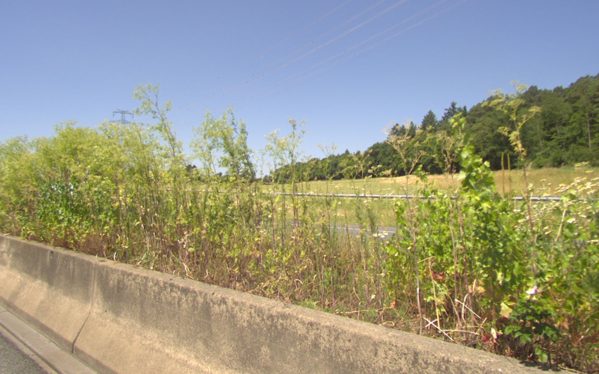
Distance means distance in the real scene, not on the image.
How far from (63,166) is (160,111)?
2560mm

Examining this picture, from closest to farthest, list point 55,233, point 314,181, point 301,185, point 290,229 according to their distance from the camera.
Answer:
point 301,185
point 314,181
point 290,229
point 55,233

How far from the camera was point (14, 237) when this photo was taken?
5786mm

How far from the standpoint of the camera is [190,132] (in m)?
4.12

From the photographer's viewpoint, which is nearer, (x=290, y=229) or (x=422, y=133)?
(x=422, y=133)

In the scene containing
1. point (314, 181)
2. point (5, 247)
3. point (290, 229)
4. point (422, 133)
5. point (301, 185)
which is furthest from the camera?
point (5, 247)

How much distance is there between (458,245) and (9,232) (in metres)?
12.0

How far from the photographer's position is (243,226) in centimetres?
406

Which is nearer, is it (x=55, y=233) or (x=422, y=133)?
(x=422, y=133)

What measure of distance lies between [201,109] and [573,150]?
9549 centimetres

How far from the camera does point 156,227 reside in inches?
172

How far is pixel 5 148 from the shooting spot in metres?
6.94

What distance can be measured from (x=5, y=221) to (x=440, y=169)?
736 centimetres

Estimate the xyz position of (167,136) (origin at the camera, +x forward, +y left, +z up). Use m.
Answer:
(3.73, 1.27, 0.47)

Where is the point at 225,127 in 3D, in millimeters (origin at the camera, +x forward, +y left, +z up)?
(4153, 779, 614)

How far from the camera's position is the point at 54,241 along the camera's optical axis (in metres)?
4.87

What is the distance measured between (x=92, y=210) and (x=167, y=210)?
1.42 meters

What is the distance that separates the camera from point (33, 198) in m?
5.64

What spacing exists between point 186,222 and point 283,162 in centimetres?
126

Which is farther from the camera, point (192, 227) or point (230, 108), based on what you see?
point (230, 108)

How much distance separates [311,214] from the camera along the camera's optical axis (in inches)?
137

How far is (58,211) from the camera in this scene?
4663mm

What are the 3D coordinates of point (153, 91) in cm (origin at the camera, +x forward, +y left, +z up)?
(382, 144, 91)
